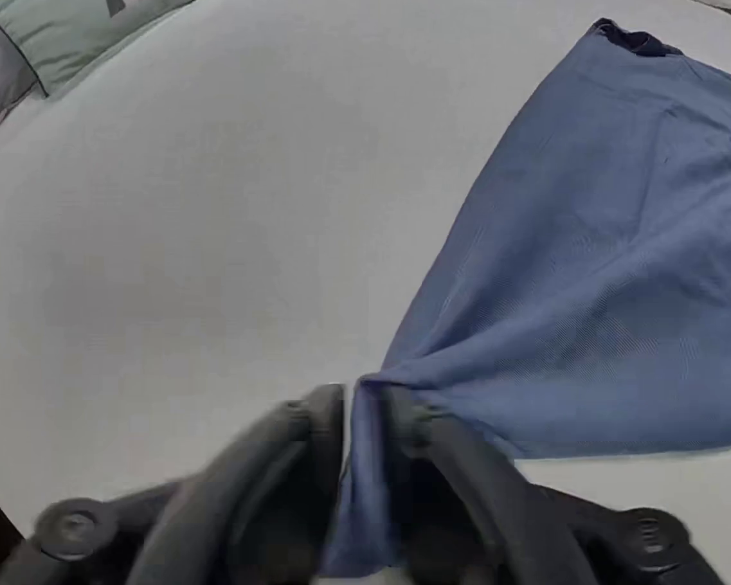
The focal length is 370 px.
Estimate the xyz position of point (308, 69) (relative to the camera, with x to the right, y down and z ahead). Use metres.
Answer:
(-0.044, -0.168, 0.239)

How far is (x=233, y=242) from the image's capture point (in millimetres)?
171

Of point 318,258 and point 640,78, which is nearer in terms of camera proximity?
point 318,258

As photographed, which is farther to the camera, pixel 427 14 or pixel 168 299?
pixel 427 14

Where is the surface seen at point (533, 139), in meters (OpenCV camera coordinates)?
(0.113, -0.099, 0.212)

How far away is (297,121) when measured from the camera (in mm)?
209

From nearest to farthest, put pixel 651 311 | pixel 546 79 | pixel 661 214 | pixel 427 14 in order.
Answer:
pixel 651 311
pixel 661 214
pixel 546 79
pixel 427 14

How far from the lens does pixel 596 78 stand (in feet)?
0.798

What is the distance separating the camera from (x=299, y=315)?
0.498ft

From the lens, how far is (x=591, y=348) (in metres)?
0.148

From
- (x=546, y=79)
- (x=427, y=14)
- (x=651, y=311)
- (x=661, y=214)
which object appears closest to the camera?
(x=651, y=311)

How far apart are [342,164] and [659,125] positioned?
0.256 meters

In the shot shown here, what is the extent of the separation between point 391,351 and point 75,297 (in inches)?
6.83

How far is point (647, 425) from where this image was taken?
0.410 ft

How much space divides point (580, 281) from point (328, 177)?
5.50 inches

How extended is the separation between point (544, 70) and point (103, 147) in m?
0.354

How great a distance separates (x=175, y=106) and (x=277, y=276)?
192 millimetres

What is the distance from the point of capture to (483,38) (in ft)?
0.815

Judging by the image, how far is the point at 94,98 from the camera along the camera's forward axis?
10.59 inches

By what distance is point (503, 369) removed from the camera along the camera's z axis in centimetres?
14.6

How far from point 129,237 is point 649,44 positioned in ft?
1.643

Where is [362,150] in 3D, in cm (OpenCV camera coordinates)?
(-0.2, -7.9, 19.3)
